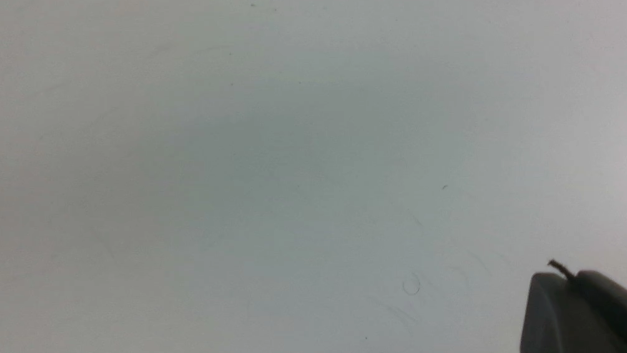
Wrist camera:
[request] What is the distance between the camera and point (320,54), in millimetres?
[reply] 365 millimetres
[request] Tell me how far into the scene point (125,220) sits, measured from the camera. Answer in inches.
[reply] 12.6 inches
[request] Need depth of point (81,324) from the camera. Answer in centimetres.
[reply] 29.9 centimetres
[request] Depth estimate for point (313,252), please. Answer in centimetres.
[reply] 32.2 centimetres
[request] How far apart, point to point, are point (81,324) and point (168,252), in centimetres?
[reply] 5.5 centimetres
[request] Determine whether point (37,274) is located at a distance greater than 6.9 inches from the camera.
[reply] yes
